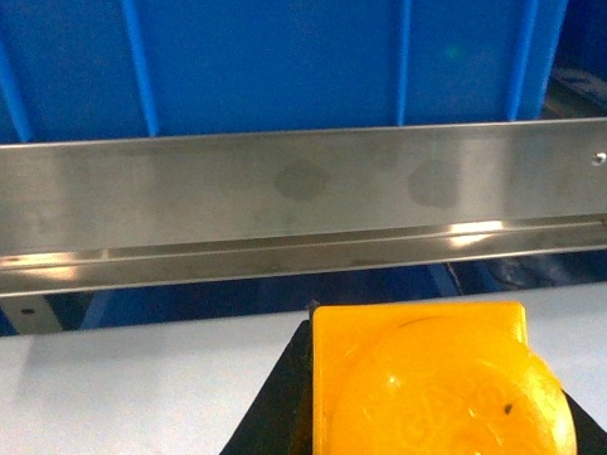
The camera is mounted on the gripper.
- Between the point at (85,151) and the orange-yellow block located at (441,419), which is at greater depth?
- The point at (85,151)
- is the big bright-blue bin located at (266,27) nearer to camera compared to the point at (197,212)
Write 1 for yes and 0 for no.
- 1
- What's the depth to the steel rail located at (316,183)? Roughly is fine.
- 0.30 metres
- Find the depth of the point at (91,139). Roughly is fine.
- 0.28 metres
